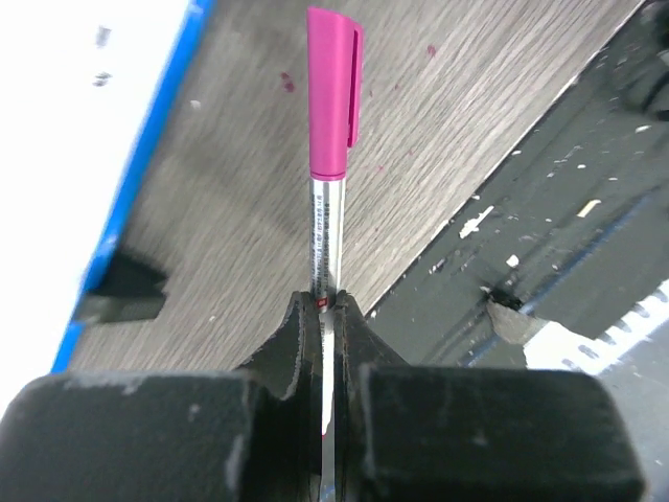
Please tell me the depth of point (172, 50) as seen from the camera.
A. 33 mm
B. 113 mm
C. 61 mm
Answer:
B
Taking depth into account, what's the distance between point (508, 334) and point (231, 151)?
A. 266 mm
B. 148 mm
Answer:
B
Give the 3D distance separating point (360, 267) and point (176, 250).
A. 37 mm
B. 18 mm
C. 79 mm
Answer:
C
Estimate depth: point (231, 151).
A. 413 mm
B. 154 mm
C. 253 mm
D. 94 mm
Answer:
B
Point (176, 250) is how far from the camera?
A. 637 mm
B. 171 mm
C. 1228 mm
D. 330 mm
Answer:
B
camera distance: point (360, 267) less than point (180, 402)?
A. Yes
B. No
Answer:
B
Give the depth of point (508, 334) relative to the camera.
A. 124 mm
B. 193 mm
Answer:
B
